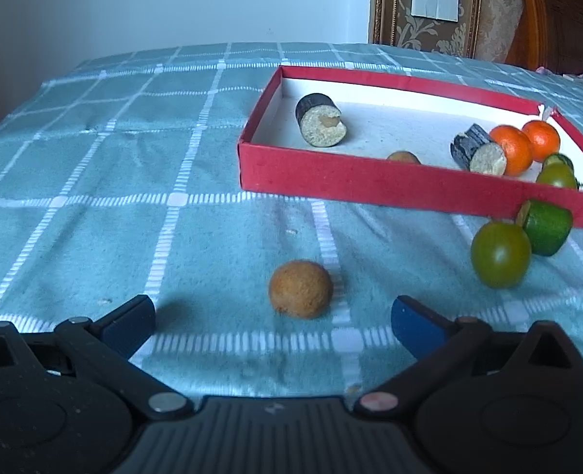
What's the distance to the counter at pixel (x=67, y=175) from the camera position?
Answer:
~24.2 cm.
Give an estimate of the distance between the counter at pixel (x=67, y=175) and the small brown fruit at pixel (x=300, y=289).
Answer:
~21.4 cm.
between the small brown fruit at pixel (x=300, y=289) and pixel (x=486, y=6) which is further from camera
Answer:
Pixel (x=486, y=6).
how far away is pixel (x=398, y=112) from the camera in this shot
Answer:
~33.6 cm.
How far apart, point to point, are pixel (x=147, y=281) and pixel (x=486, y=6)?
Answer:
~128.0 cm.
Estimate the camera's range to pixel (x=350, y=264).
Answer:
~18.7 cm.
